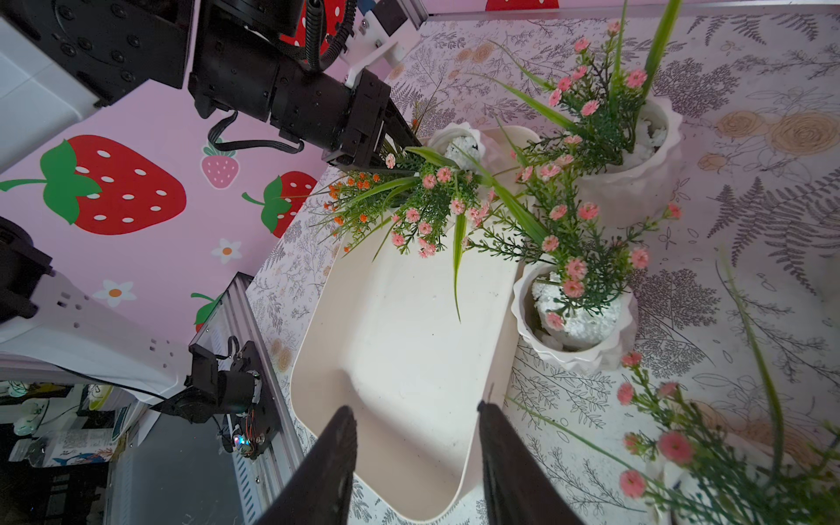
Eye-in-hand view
Question: How far away from the fingertips is the white ribbed pot seen at 631,194 (m)? Just the number.
Answer: 0.259

